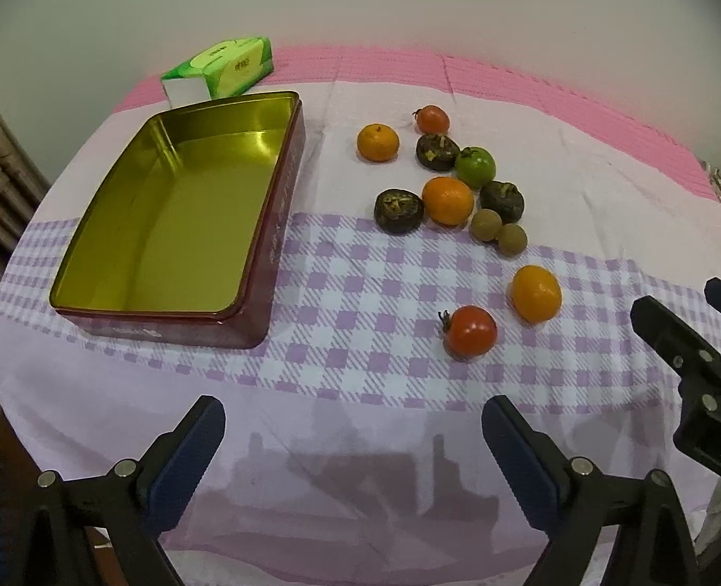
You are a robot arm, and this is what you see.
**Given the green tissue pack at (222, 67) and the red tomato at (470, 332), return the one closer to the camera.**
The red tomato

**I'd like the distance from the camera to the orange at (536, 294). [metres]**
0.189 m

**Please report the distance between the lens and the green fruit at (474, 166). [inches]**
9.7 in

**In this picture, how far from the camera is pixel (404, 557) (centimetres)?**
13.8 cm

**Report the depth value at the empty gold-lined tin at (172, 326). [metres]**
0.162 m

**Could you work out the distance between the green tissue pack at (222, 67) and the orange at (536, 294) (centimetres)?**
41.4 cm

